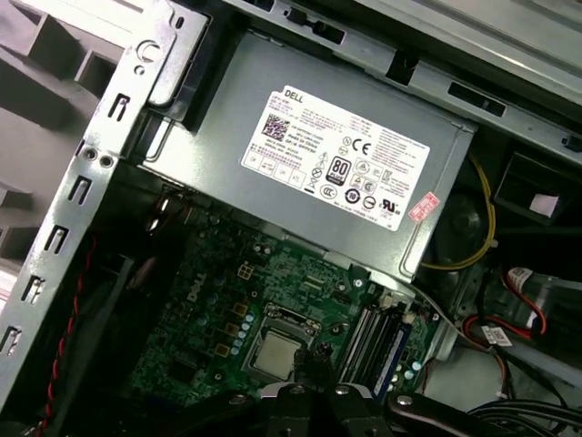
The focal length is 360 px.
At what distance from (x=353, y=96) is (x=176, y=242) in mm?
165

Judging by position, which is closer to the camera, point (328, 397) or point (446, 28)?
point (328, 397)

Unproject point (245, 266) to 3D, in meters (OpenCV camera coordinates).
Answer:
(-0.036, 0.035, 0.295)

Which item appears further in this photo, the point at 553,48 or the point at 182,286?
the point at 553,48

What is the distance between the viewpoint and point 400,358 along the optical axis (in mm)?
299

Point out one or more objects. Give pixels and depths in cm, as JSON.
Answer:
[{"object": "green board", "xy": [195, 346], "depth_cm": 29.9}, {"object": "grey power-supply box", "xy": [273, 100], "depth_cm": 16.4}]

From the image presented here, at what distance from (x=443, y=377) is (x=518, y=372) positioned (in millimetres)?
66

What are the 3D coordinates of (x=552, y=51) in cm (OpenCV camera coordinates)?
(24.7, -16.2, 33.5)

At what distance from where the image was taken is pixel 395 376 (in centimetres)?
29.2

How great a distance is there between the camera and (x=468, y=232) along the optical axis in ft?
1.050

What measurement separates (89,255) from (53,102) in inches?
8.36

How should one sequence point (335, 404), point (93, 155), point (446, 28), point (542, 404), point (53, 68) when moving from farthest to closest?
point (446, 28)
point (53, 68)
point (542, 404)
point (93, 155)
point (335, 404)

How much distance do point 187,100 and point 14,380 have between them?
0.134 metres

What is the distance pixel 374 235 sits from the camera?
16.4 centimetres

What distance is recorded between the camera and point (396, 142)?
16.6cm

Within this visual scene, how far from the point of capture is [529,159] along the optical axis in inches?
6.57

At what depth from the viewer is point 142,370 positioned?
0.297 metres

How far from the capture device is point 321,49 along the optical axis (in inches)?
6.25
